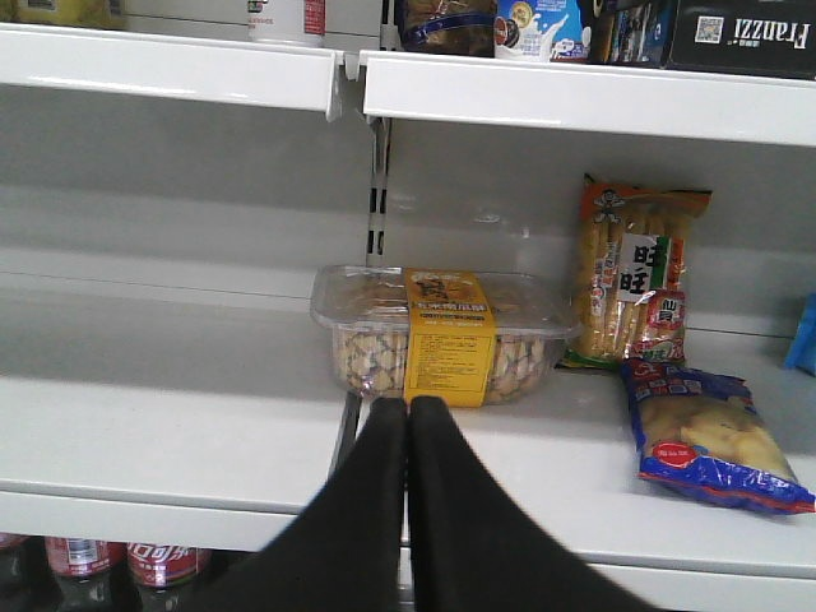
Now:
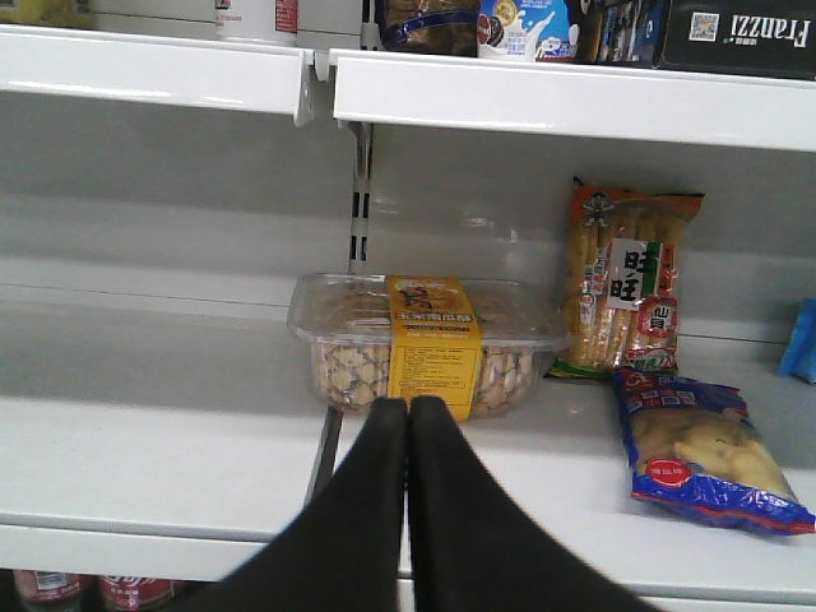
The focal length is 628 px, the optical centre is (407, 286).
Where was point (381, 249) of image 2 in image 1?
[398, 243]
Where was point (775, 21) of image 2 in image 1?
[777, 24]
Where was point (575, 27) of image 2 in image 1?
[588, 29]
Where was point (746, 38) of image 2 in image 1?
[749, 40]
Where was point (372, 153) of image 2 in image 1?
[390, 150]
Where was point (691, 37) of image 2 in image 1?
[697, 39]
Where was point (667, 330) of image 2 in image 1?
[675, 323]
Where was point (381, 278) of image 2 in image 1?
[398, 270]
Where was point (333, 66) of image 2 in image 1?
[363, 66]
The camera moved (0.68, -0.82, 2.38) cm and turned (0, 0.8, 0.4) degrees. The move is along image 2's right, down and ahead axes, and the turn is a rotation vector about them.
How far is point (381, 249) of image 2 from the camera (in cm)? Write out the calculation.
In image 1: (398, 243)
Lens distortion: small
With the camera's turn undone = (398, 243) rotated by (0, -0.8, -0.4) degrees = (389, 243)
Parallax in x = 389 - 381 = 8 px, too small to triangulate
Depth ≈ 70.2 cm
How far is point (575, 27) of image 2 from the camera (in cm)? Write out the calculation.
In image 1: (588, 29)
Lens distortion: small
With the camera's turn undone = (588, 29) rotated by (0, -0.8, -0.4) degrees = (577, 29)
Parallax in x = 577 - 575 = 2 px, too small to triangulate
Depth ≈ 41.3 cm
